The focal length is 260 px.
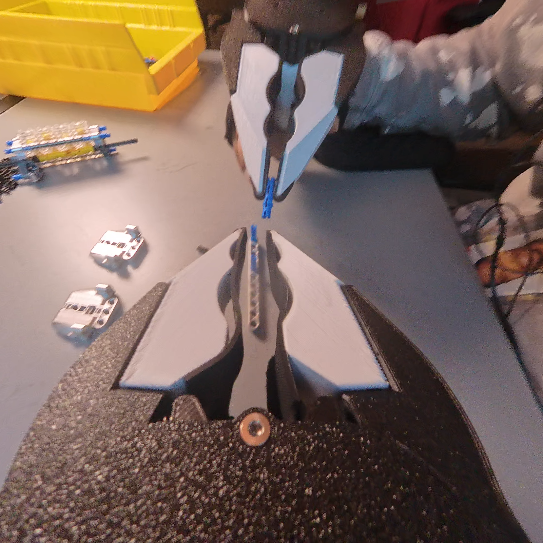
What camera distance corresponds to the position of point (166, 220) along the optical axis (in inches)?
9.90

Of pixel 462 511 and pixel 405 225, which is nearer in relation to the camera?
pixel 462 511

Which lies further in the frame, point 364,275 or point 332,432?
point 364,275

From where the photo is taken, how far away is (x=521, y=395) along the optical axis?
18.0cm

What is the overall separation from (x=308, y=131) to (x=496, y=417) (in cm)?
20.6

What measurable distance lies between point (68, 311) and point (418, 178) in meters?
0.368

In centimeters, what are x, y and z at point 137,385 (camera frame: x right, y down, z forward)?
(-3.3, 2.7, 6.4)

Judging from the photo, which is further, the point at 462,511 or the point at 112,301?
the point at 112,301

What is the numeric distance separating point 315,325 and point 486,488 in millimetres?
46

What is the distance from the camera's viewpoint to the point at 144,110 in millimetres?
370

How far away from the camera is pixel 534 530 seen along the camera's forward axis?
0.144 meters

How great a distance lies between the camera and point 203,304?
8.7 centimetres

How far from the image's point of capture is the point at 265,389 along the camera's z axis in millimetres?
172

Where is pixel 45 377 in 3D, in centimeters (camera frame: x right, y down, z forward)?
(-14.7, 6.8, 16.7)

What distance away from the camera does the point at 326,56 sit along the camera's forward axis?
161 mm

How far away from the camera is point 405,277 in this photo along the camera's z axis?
229 mm

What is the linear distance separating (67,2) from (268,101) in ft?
1.869

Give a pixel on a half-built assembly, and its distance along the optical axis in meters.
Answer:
(58, 145), 0.263 meters
